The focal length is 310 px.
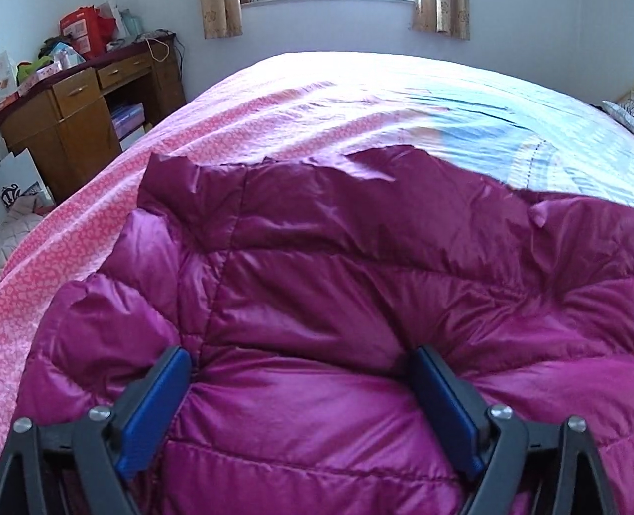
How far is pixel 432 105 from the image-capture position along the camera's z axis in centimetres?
41.4

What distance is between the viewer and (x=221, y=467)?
0.08 meters

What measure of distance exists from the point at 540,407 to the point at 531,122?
546mm

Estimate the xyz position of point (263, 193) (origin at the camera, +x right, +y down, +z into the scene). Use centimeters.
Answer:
(-2.4, -2.9, 13.4)

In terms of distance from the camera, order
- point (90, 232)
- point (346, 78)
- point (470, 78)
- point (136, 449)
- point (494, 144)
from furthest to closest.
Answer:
point (470, 78), point (346, 78), point (494, 144), point (90, 232), point (136, 449)

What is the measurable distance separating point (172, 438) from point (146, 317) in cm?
4.8

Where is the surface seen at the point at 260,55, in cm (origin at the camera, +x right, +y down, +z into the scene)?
(-33.3, -126.6, 159.1)

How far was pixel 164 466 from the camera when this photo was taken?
7.6 cm

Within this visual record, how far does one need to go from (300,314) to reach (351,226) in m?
0.04

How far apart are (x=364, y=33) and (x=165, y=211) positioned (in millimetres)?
1909

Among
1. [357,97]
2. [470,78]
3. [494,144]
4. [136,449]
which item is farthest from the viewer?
[470,78]

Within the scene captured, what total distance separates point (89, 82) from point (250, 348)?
5.146 feet

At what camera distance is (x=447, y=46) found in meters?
1.42

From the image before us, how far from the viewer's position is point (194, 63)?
1623 millimetres

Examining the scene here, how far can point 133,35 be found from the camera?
1.31 meters

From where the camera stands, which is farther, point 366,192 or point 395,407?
point 366,192

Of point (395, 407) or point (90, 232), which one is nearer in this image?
point (395, 407)

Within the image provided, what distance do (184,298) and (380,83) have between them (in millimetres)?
550

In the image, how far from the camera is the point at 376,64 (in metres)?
0.71

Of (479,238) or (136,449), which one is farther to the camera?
(479,238)

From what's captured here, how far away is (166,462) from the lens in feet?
0.25

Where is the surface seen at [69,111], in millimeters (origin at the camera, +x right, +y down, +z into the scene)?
(-1055, -658, 889)

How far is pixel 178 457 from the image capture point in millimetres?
79
